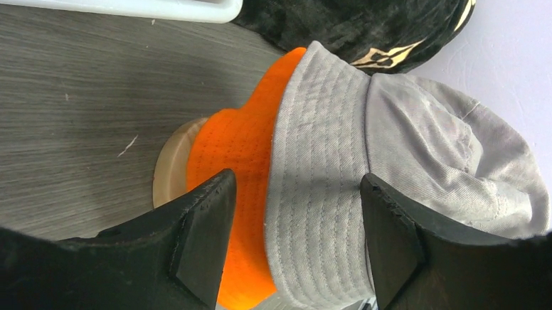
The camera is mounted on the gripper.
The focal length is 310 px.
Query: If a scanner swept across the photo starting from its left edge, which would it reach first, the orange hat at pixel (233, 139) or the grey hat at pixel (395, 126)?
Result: the orange hat
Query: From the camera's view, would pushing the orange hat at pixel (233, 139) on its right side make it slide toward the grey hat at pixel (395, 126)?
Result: no
